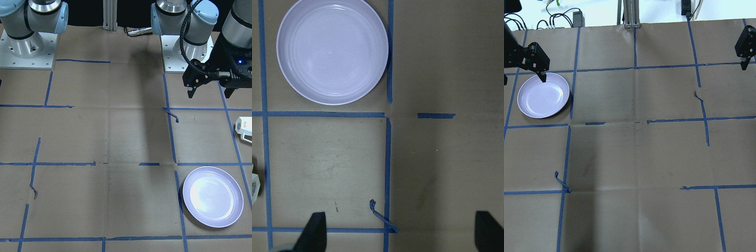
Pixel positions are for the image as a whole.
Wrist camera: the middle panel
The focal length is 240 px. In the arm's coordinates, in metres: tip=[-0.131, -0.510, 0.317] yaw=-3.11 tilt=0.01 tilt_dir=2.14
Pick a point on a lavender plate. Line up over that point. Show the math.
Lavender plate: at (332, 50)
Where the gripper would land: (388, 136)
Offset right in the picture ≈ -0.104 m
Offset up in the picture ≈ 0.166 m
Picture right, in the arm's axes = (cos(yaw), sin(yaw)) = (cos(-3.11), sin(-3.11)) = (-1.000, -0.032)
Picture up, in the arm's axes = (-sin(yaw), cos(yaw)) = (0.032, -1.000)
Move = offset right · picture right + offset up · picture up = -0.104 · (-1.000, -0.032) + 0.166 · (0.032, -1.000) = (0.109, -0.163) m
Target = tip + move = (-0.131, -0.510) + (0.109, -0.163) = (-0.022, -0.673) m
Distance to move = √(0.109² + (-0.163)²) = 0.196 m
Lined up before moving (within 0.02 m)? 0.196 ≥ 0.02, so no
